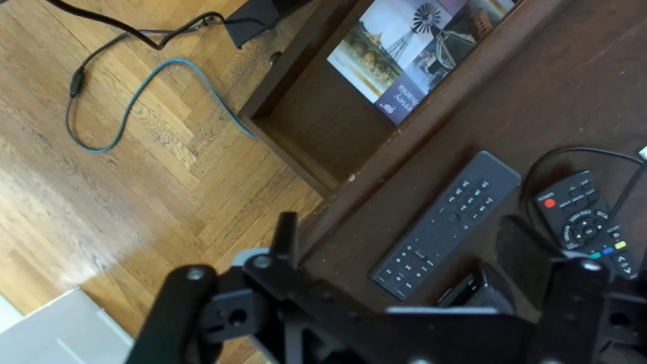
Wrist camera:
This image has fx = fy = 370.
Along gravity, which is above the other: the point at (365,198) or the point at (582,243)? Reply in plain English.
Of the point at (365,198) and the point at (582,243), the point at (582,243) is higher.
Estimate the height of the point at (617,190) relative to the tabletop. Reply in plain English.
Relative to the tabletop, the height of the point at (617,190) is 0.000 metres.
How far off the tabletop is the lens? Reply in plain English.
The camera is 0.376 metres above the tabletop.
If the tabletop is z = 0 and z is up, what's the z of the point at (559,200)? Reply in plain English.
Measured up from the tabletop, the point at (559,200) is at 0.024 metres.
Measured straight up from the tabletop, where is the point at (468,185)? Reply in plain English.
Measured up from the tabletop, the point at (468,185) is at 0.025 metres.
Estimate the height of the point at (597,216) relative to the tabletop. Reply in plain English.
The point at (597,216) is 0.025 metres above the tabletop.
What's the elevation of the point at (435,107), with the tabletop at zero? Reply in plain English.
Measured up from the tabletop, the point at (435,107) is at 0.019 metres.
